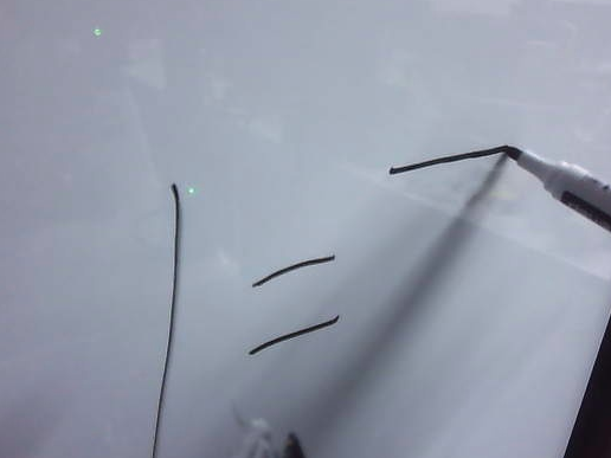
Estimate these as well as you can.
[INFO] the spot at [167, 34] camera depth: 14 centimeters
[INFO] range to the answer at [449, 161]: 21 centimeters
[INFO] direct distance the answer at [449, 161]–the spot at [603, 39]: 9 centimeters
[INFO] estimated depth of the spot at [24, 65]: 13 centimeters
[INFO] the spot at [557, 382] depth (from camera): 32 centimeters
[INFO] depth of the spot at [603, 39]: 23 centimeters
[INFO] nearer to lens (the spot at [172, 70] / the spot at [359, 445]): the spot at [172, 70]
